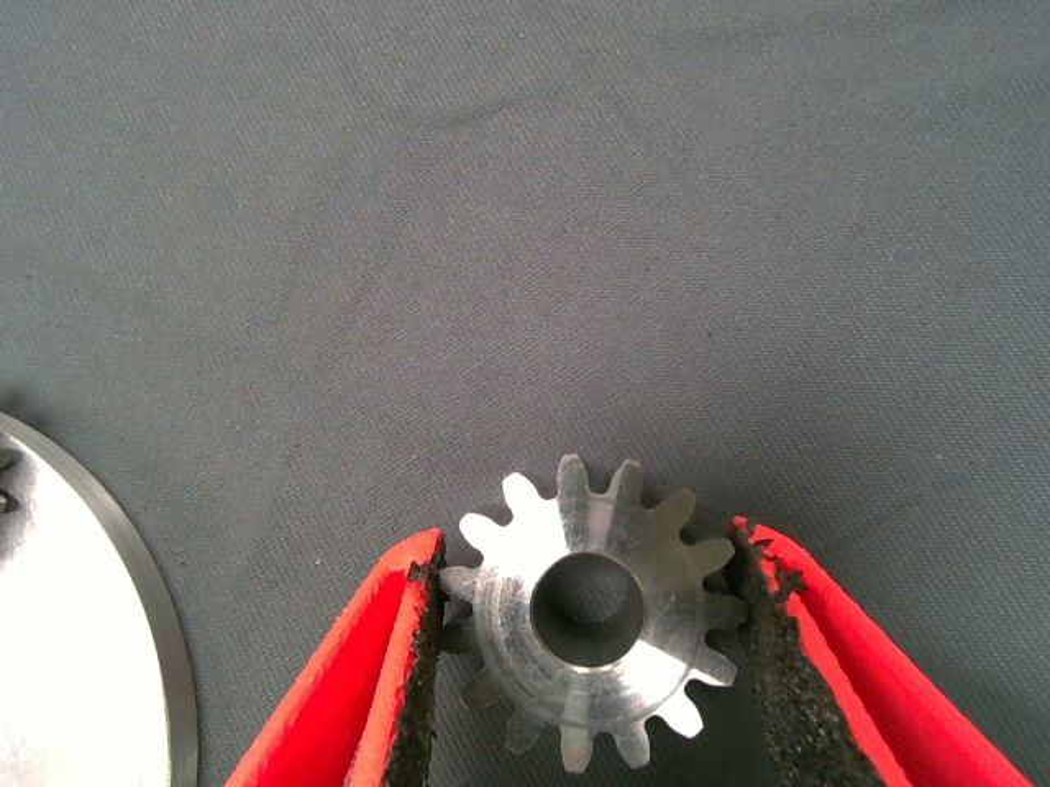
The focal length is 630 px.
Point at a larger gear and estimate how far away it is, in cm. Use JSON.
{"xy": [599, 676], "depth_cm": 8.1}
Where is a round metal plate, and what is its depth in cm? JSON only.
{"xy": [95, 679], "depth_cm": 10.1}
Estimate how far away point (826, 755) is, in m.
0.07
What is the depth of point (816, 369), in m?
0.11
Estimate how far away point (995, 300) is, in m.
0.11
